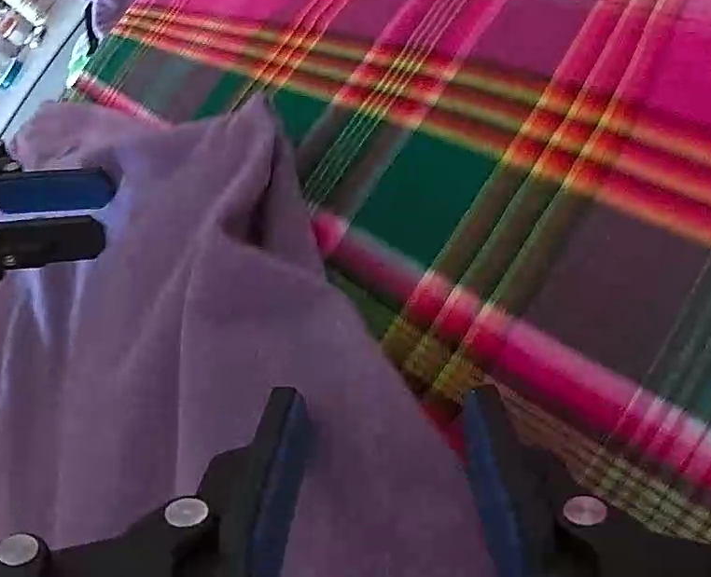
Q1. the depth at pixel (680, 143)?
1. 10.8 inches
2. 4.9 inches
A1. 2.

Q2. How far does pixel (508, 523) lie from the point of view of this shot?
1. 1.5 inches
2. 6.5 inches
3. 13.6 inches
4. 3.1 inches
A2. 4.

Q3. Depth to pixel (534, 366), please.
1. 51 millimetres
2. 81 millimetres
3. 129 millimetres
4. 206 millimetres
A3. 3.

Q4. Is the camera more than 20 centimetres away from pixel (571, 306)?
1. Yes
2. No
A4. 2.

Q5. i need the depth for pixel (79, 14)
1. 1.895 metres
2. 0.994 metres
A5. 2.

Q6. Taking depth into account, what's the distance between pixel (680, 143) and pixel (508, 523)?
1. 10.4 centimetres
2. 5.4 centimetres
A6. 1.

